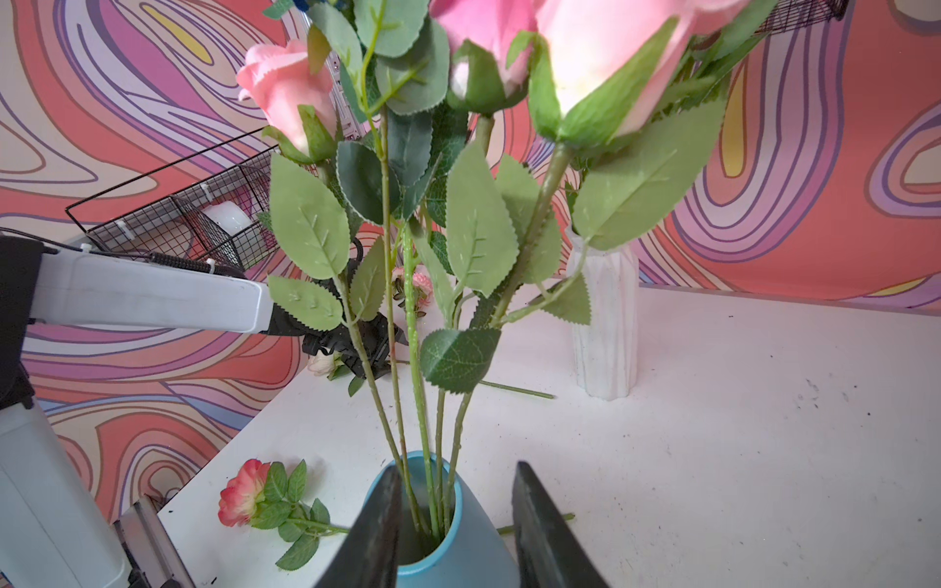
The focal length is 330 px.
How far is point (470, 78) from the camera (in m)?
0.123
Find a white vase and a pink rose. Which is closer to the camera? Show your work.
White vase: pixel (606, 341), depth: about 41.9 cm
Pink rose: pixel (243, 493), depth: about 46.1 cm
Compare the depths: 41.9 < 46.1
Answer: white vase
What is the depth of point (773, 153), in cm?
46.5
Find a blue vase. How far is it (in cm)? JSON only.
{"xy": [472, 562], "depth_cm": 21.5}
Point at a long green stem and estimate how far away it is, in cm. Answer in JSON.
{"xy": [563, 154], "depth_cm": 11.6}
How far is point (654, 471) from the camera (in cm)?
38.6
